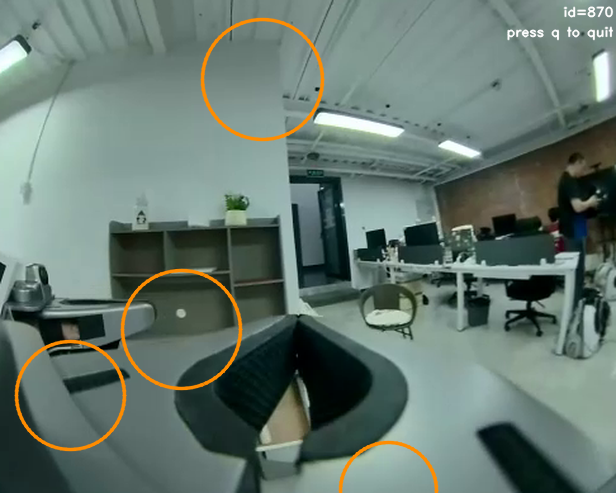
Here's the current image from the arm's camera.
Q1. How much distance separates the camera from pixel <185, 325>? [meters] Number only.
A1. 0.852

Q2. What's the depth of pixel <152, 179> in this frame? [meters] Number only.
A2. 0.801

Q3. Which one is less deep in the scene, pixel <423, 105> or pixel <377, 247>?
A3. pixel <423, 105>

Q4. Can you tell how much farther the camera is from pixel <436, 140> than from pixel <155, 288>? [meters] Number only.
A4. 1.664

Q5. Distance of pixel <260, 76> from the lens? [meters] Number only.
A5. 0.983

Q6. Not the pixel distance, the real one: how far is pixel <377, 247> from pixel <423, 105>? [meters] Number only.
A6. 2.192

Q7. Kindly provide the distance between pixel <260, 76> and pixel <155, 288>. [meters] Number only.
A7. 1.463

